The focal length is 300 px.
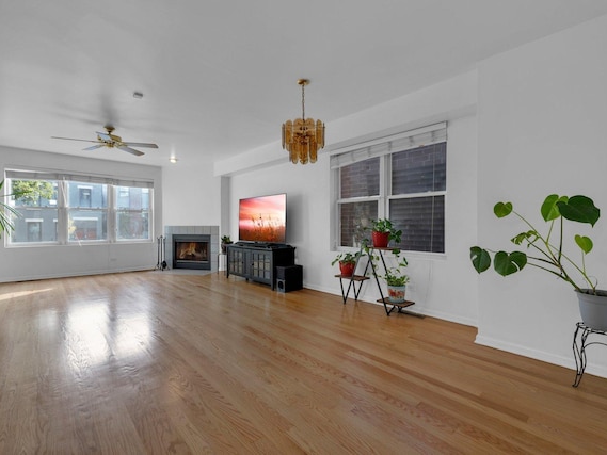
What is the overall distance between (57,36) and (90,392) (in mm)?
2600

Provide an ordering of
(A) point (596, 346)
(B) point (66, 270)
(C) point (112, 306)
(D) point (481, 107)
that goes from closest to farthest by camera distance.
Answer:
(A) point (596, 346) < (D) point (481, 107) < (C) point (112, 306) < (B) point (66, 270)

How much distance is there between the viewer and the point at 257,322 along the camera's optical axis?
11.0 ft

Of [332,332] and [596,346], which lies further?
[332,332]

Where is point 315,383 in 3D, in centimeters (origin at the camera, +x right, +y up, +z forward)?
(8, -108, 208)

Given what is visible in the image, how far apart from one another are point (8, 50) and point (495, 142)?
13.8 ft

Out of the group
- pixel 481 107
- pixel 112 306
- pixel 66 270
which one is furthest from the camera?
pixel 66 270

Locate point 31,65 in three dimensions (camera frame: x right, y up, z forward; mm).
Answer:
(-2444, 1458, 2719)

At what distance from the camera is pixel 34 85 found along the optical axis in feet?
10.2

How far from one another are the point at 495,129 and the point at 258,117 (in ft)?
9.18

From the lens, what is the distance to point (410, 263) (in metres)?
3.74

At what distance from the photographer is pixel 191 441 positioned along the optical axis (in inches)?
59.9

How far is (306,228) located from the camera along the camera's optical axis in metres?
5.11

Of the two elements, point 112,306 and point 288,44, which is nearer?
point 288,44

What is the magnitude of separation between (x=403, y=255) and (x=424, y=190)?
33.4 inches

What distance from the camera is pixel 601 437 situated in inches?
61.0

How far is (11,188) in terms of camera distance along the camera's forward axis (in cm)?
572

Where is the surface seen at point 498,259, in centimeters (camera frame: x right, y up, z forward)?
(143, -23, 219)

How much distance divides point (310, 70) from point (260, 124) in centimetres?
166

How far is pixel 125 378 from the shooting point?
7.00ft

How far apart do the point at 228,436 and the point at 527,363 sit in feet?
7.53

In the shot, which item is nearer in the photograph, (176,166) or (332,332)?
(332,332)

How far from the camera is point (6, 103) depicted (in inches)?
141
